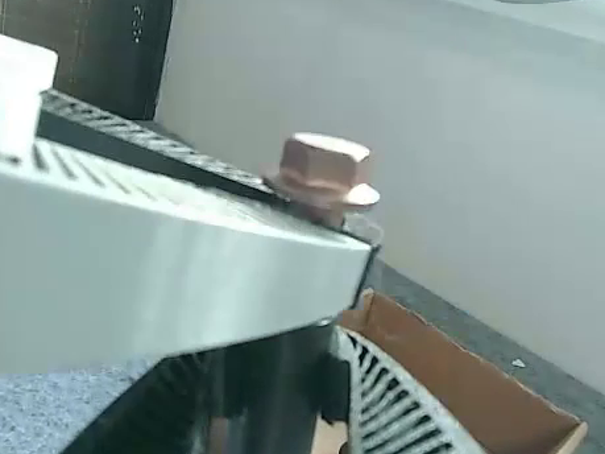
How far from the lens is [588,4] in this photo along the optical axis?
1.270ft

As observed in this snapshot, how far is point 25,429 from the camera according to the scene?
28.6 cm

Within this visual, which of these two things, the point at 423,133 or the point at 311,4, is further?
the point at 311,4

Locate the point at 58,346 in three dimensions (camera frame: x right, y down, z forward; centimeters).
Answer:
(-2.5, 1.2, 6.2)

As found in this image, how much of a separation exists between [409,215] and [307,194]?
44.6 centimetres

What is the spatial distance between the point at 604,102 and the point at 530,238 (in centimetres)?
11.5

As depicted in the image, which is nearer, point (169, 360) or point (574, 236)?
point (169, 360)

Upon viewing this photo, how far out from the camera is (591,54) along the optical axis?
42.4 centimetres

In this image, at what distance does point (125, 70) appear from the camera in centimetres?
73.6

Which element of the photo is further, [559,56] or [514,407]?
[559,56]

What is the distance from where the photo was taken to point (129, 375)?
0.340 meters

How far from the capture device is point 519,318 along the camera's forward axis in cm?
48.8

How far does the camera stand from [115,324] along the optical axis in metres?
0.067

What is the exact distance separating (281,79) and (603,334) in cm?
38.7

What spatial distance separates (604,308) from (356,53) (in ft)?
1.008

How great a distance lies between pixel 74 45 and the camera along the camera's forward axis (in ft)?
2.236

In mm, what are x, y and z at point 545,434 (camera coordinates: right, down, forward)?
(136, 116, 331)

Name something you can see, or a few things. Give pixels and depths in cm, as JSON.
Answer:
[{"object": "black sleeve", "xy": [266, 417], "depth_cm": 11.4}]
